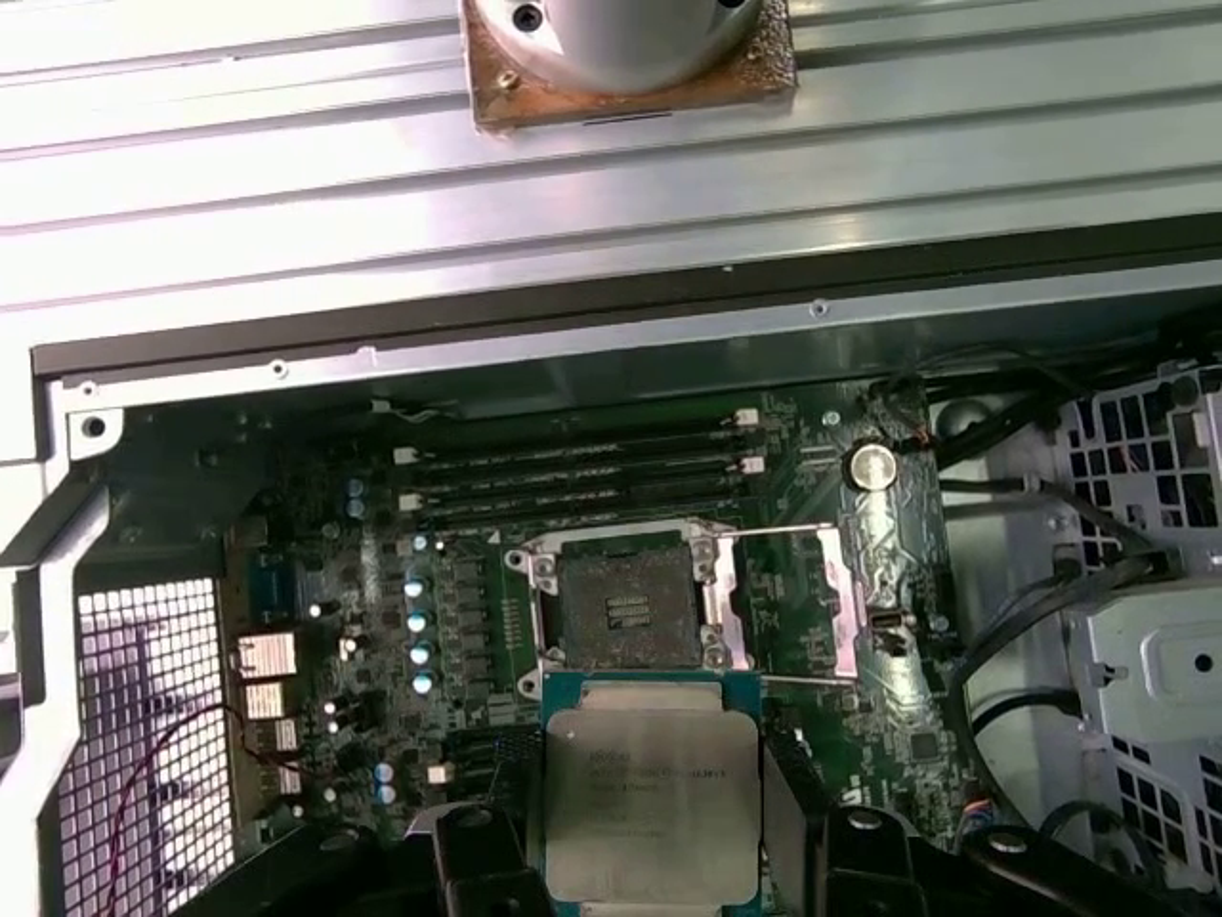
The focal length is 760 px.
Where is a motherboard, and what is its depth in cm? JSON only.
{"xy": [443, 562], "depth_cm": 33.5}
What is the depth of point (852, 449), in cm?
33.4
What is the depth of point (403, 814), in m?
0.33
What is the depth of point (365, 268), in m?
0.36
